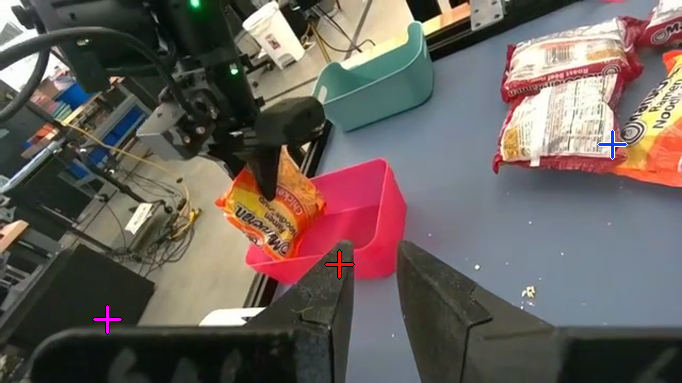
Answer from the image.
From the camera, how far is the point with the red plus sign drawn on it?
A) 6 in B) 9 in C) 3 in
C
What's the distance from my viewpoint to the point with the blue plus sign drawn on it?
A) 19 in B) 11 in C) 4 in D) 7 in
B
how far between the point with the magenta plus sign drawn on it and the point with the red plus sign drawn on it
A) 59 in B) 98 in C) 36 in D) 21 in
B
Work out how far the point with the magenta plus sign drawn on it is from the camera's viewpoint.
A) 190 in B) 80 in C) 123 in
B
